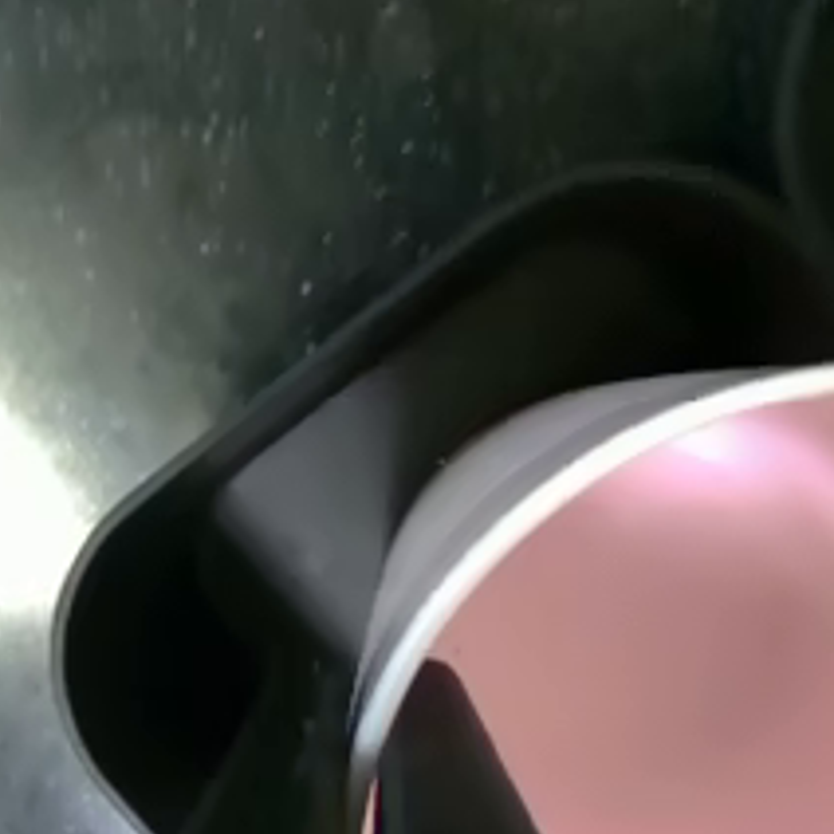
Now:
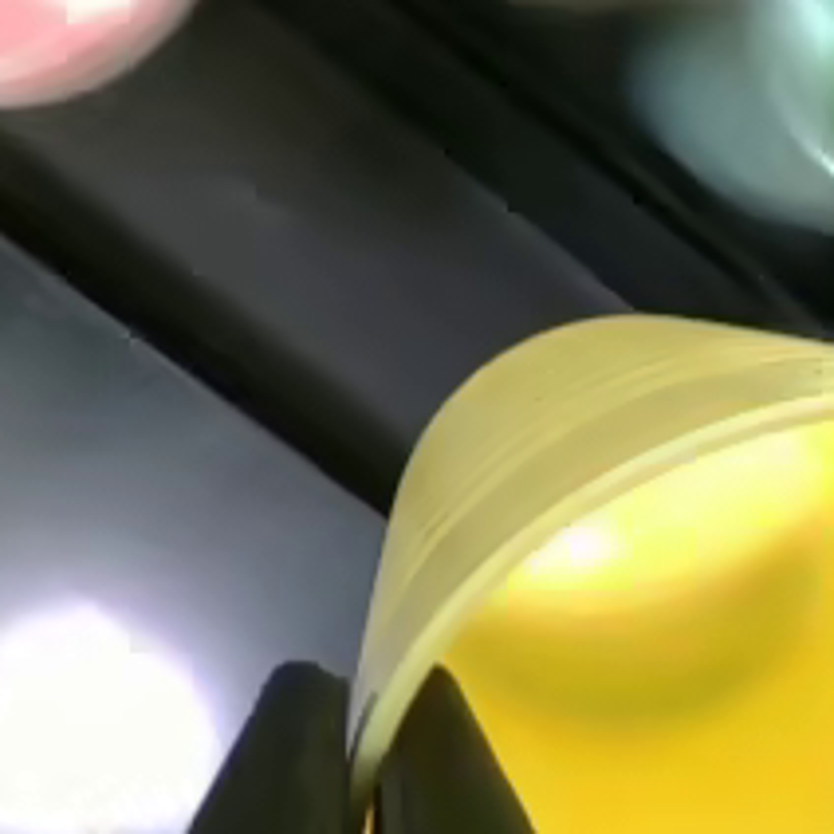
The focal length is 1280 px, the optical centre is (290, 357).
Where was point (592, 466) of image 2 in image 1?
moved
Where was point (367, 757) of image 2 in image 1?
on the gripper
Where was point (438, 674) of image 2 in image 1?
on the gripper
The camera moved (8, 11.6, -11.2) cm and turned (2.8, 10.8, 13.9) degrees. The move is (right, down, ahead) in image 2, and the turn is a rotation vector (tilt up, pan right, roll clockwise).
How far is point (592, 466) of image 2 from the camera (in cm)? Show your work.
Same point in image 1: it moved, so can't triangulate
Depth ~ 9.1 cm
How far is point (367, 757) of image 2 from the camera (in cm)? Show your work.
Same point in image 1: it moves with the camera, so can't triangulate
Depth ~ 8.0 cm
